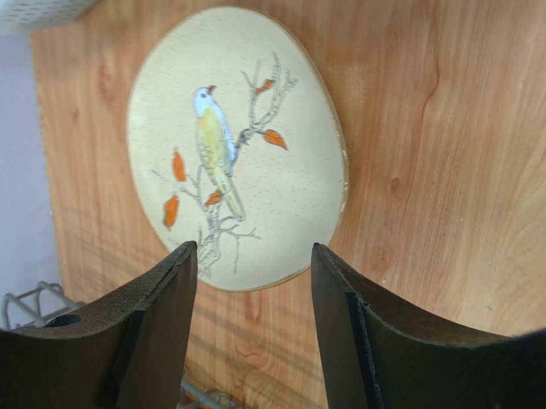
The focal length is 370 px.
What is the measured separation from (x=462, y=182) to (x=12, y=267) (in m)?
0.52

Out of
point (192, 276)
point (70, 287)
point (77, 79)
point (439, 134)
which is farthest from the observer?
point (70, 287)

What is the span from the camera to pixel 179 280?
11.1 centimetres

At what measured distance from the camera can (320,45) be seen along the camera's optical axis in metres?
0.23

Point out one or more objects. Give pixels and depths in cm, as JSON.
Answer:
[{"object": "bird drawing", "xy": [214, 138], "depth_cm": 28.1}]

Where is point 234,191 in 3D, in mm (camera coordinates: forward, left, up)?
(282, 30, 10)

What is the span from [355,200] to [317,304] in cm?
12.0

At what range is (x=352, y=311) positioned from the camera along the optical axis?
8.7cm

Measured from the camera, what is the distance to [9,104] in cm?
41.8

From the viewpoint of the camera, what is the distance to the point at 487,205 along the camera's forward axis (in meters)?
0.20

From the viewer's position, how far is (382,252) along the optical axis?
238 millimetres

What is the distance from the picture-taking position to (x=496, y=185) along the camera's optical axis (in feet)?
0.64

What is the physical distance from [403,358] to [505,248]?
175 millimetres

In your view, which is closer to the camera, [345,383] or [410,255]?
[345,383]

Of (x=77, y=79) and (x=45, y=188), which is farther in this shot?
(x=45, y=188)

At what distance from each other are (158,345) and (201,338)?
295 millimetres

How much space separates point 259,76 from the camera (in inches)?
9.65

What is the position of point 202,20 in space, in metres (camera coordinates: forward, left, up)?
(0.244, 0.047, 0.123)
